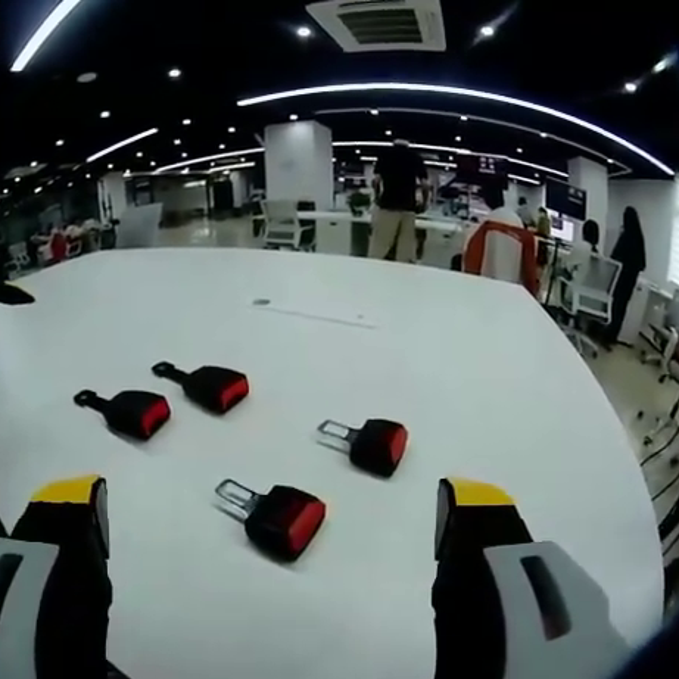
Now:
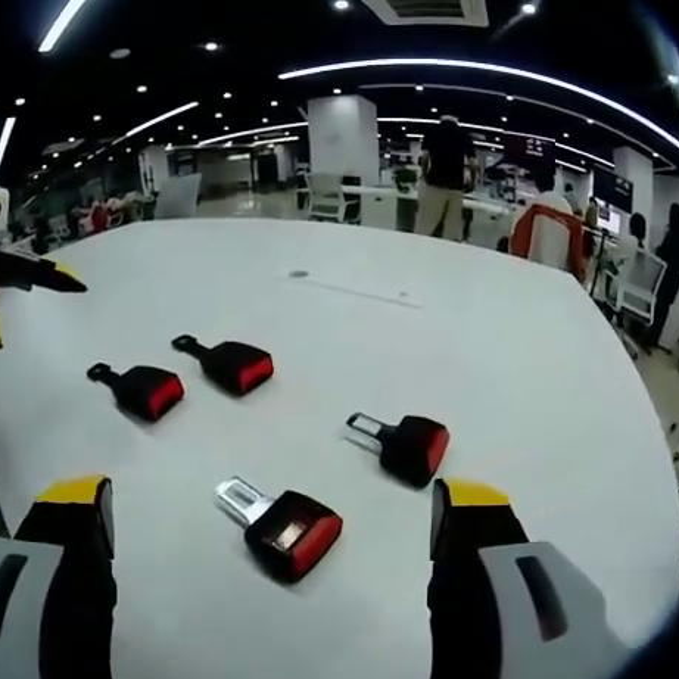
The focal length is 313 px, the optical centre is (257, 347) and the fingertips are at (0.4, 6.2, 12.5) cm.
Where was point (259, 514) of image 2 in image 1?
[254, 508]
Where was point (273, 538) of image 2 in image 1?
[270, 522]
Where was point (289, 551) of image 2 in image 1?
[285, 532]
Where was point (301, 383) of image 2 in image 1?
[274, 400]
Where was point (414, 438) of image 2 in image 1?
[378, 438]
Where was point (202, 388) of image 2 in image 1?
[186, 408]
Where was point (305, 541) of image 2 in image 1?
[298, 522]
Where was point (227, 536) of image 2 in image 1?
[226, 530]
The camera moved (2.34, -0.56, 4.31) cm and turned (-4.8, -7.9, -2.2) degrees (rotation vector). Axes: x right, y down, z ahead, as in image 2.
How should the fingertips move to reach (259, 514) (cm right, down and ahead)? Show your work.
In image 1: (254, 508)
Lens distortion: noticeable, but triangulation still works here
With the camera's turn undone = (254, 508) rotated by (4.8, 7.9, 2.2) degrees = (291, 478)
Parallax in y = 478 − 514 = -36 px
Pixels from centre = 478 − 347 = 131 px
Depth = (focal length × move down − pixels from centre × move ahead) / parallax = (313 × (-0.56) − 131 × 4.31) / (-36) = (-175.28 − 564.61) / (-36) = -739.89 / (-36) = 20.6 cm
Right of the camera ≈ 0.2 cm
Down from the camera ≈ 12.3 cm
From the fingertips = (right, down, depth) − fingertips = (0.2, 12.3, 20.6) − (0.4, 6.2, 12.5) = (-0.2, 6.1, 8.1) cm
Is that point where the fingertips would close? no
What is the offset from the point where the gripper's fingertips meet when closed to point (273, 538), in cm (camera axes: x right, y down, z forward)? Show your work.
In image 1: (270, 522)
Lens distortion: too large to triangulate
Depth ≈ 16.4 cm
Right of the camera ≈ 0.9 cm
Down from the camera ≈ 11.6 cm
From the fingertips = (right, down, depth) − fingertips = (0.9, 11.6, 16.4) − (0.4, 6.2, 12.5) = (0.5, 5.4, 3.9) cm
Is that point where the fingertips would close? no
